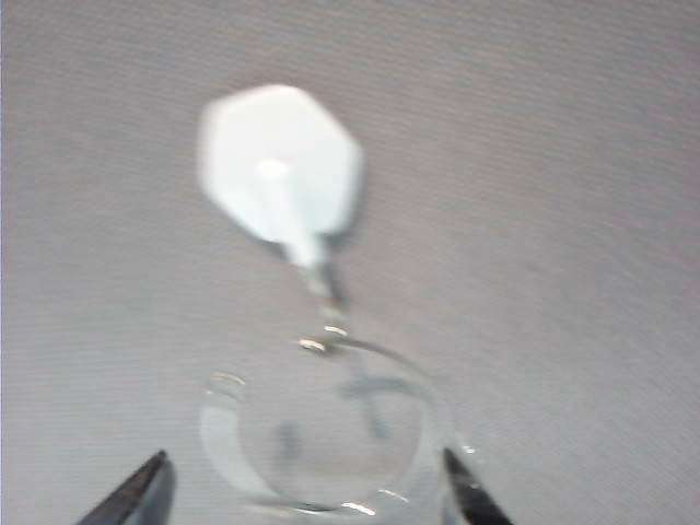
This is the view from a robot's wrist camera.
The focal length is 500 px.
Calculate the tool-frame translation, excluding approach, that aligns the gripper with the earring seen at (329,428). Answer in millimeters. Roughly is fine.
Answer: 2 to the right; 23 down
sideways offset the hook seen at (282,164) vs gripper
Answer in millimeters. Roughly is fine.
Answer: 7 to the left
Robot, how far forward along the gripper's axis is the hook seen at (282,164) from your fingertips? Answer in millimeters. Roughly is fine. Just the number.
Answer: 33
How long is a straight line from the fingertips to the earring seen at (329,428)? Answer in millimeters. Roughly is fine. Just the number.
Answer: 34
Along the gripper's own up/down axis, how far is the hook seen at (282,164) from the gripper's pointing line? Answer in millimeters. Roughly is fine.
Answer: 46 up
